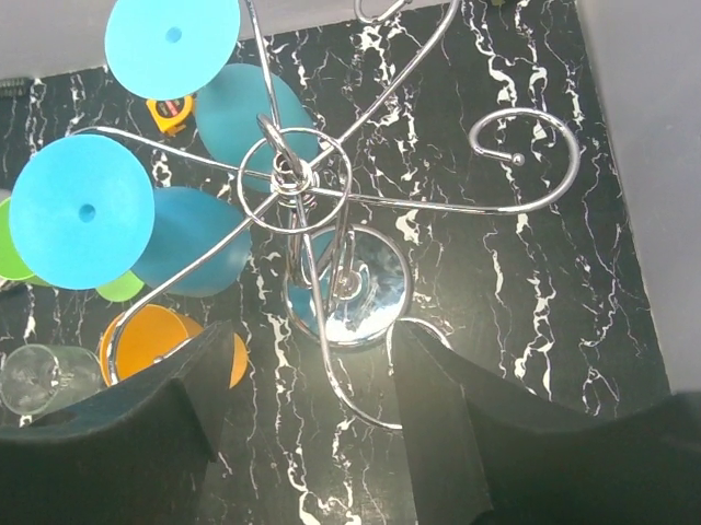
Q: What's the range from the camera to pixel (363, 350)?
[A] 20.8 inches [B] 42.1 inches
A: [A] 20.8 inches
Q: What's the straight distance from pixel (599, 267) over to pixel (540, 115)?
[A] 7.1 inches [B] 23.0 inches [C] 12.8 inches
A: [A] 7.1 inches
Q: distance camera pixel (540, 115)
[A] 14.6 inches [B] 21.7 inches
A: [B] 21.7 inches
